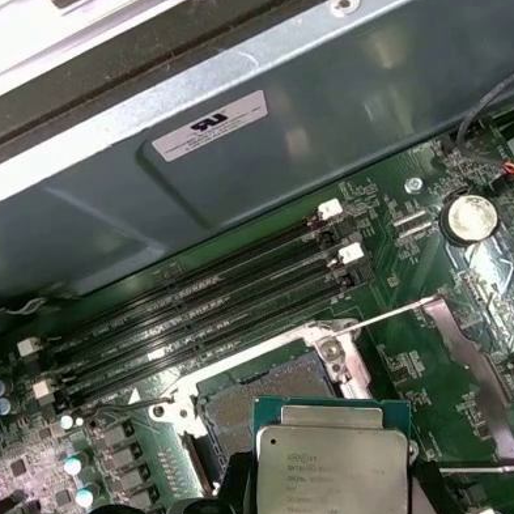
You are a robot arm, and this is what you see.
true width of the coin battery ... 2 centimeters
camera depth of the coin battery ... 22 centimeters
